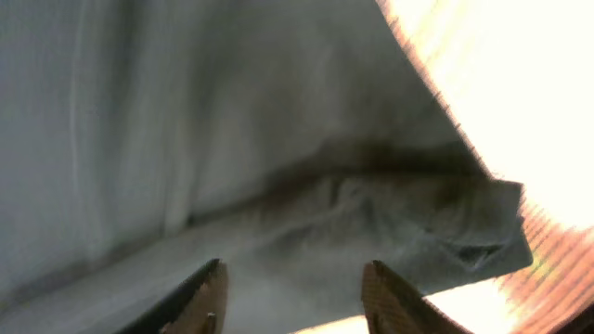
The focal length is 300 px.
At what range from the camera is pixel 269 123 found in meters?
0.156

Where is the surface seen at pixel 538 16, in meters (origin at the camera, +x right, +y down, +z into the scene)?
(0.105, -0.064, 0.128)

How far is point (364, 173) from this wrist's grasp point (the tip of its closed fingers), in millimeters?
82

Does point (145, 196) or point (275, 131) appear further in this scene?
point (145, 196)

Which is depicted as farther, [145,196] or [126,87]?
[145,196]

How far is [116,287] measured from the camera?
209 mm

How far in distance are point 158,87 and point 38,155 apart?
90 mm

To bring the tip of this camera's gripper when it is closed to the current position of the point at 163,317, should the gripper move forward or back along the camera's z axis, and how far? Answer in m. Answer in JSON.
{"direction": "back", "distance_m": 0.036}

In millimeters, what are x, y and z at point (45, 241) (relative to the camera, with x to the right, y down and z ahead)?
(-166, 51, 199)

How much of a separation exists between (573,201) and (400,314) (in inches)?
6.10

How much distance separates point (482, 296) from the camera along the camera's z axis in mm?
183

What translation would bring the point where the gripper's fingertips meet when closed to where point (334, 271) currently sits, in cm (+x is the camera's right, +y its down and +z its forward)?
(2.5, 3.1, 9.2)

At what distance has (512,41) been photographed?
0.433ft

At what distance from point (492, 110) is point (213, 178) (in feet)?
0.484

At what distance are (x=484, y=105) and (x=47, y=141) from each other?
0.236 metres

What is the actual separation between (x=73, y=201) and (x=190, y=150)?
8.8 centimetres

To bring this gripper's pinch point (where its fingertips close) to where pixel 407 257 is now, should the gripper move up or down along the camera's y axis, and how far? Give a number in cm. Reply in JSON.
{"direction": "down", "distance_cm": 2.0}

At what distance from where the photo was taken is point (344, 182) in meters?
0.163

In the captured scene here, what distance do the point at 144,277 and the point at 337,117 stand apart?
168mm

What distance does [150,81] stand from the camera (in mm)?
154

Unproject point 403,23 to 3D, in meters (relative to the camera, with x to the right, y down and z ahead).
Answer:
(0.049, -0.063, 0.134)

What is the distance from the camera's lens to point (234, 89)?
15.2cm

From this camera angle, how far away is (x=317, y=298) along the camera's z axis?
7.73 inches

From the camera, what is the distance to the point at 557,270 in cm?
17.1

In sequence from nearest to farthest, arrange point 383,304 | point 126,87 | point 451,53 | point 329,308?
point 383,304
point 451,53
point 126,87
point 329,308

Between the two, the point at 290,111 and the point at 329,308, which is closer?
the point at 290,111

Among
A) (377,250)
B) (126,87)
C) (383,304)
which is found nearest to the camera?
(383,304)
